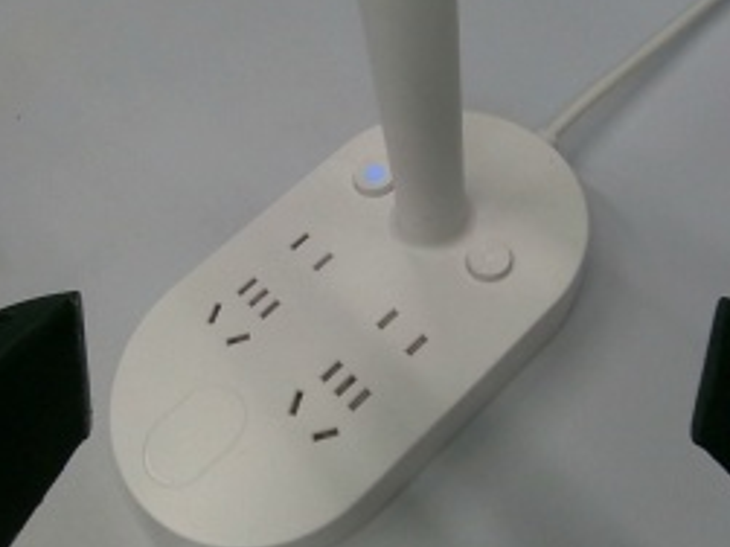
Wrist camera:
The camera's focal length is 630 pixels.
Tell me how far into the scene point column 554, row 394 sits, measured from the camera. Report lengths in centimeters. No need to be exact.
21 cm
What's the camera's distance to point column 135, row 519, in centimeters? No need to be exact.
21 cm
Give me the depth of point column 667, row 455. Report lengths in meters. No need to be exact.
0.20 m
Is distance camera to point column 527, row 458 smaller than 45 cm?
Yes
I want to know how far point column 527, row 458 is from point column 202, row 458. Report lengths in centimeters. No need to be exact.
10 cm
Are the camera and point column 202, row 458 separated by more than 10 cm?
Yes
